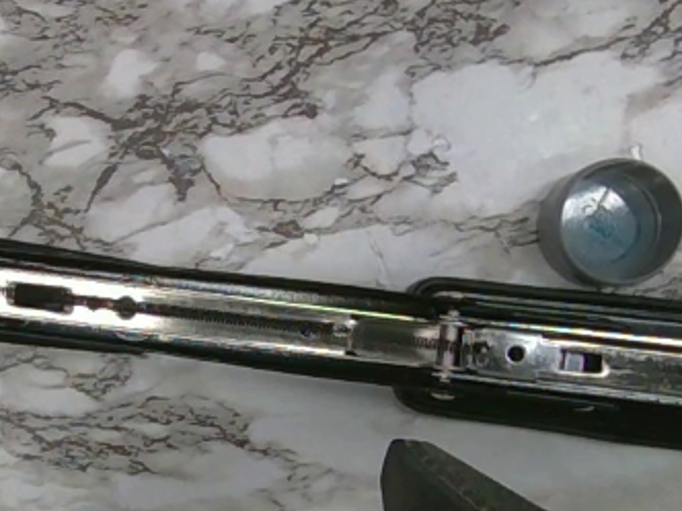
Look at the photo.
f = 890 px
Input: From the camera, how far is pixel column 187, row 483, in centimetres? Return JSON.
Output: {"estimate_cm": 24.5}
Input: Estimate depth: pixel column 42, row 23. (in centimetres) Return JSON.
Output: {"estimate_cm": 24.9}
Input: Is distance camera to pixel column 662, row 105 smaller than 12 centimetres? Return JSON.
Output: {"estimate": false}
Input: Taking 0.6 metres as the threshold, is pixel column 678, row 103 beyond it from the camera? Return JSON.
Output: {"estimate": false}
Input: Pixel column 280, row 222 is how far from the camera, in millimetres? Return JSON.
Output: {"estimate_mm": 252}
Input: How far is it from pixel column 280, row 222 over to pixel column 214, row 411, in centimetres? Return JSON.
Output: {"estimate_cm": 5.6}
